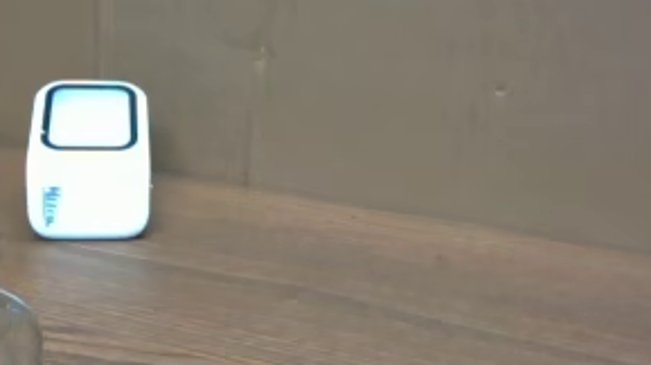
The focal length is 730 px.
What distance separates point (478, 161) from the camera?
617 millimetres

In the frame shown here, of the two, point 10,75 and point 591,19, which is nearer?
point 591,19

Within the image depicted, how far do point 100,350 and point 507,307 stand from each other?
0.900 ft

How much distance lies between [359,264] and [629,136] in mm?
229

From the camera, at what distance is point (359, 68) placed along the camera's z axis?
0.606 meters

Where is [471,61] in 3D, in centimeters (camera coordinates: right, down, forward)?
(11.0, -9.2, 59.0)

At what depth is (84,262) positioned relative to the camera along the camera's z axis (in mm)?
498

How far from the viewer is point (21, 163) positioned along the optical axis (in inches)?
25.52

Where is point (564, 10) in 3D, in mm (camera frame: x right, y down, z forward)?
(171, -125, 567)

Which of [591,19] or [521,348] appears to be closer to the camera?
[521,348]

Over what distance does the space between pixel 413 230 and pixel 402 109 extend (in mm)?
99

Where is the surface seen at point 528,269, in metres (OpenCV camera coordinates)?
(0.149, 0.066, 0.573)

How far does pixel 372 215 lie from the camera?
2.073 ft

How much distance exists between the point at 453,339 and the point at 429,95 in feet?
0.704

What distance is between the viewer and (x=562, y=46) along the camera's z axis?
576 millimetres

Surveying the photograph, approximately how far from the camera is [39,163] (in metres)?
0.504

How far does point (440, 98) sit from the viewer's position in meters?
0.604

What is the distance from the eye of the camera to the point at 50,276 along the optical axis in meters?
0.476

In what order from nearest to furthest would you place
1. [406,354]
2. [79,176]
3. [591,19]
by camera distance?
[406,354]
[79,176]
[591,19]

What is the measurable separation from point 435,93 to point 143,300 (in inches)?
11.36

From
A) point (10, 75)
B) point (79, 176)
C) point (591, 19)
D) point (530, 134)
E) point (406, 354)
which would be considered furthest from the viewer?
point (10, 75)

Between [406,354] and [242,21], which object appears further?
[242,21]

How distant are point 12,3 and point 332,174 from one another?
329 millimetres
